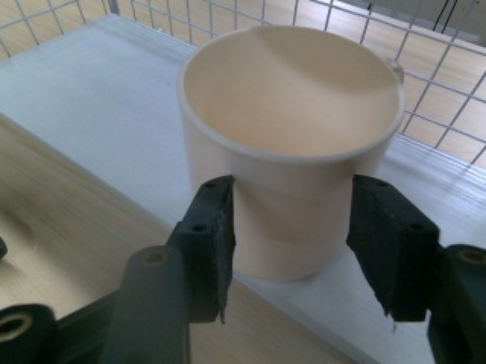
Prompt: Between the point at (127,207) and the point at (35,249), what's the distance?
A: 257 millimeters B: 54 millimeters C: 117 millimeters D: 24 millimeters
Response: B

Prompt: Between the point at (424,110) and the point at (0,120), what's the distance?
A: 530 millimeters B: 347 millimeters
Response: B

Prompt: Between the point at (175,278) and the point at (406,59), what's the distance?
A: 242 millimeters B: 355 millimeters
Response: B

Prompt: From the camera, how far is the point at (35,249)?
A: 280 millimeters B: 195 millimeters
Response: B

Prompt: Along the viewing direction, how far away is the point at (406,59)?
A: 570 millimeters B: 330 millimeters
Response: B

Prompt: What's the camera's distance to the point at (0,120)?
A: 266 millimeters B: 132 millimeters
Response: A

